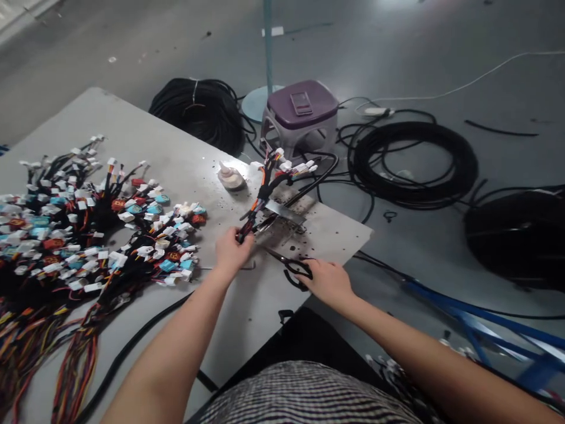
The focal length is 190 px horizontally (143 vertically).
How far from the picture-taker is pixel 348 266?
1350mm

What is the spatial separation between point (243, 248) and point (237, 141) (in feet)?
4.109

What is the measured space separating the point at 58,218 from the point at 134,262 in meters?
0.315

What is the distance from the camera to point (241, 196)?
0.517 m

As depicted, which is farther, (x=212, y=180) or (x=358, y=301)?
(x=212, y=180)

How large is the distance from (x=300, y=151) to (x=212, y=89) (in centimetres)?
79.1

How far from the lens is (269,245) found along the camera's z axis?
0.490m

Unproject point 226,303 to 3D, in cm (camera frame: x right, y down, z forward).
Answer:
(-14.3, 31.0, 45.1)

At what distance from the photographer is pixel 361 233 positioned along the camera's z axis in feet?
1.699

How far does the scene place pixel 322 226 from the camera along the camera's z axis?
51.6 cm

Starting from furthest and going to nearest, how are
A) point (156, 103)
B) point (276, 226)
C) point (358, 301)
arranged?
point (156, 103), point (276, 226), point (358, 301)

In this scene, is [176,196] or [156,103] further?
[156,103]

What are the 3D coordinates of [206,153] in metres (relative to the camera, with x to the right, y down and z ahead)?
(-0.241, -0.245, 0.556)

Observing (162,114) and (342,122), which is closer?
(162,114)

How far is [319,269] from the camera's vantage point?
41.3 centimetres

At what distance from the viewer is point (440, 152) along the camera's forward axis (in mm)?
1407

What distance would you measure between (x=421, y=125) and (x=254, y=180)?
4.764ft

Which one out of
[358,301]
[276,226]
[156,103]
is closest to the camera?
[358,301]

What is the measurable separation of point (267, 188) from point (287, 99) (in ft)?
2.692

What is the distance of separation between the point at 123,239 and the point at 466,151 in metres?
1.941

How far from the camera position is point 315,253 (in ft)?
1.621

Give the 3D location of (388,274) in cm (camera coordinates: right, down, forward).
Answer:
(62.7, 51.0, 127.0)

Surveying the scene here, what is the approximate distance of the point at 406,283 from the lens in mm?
1210
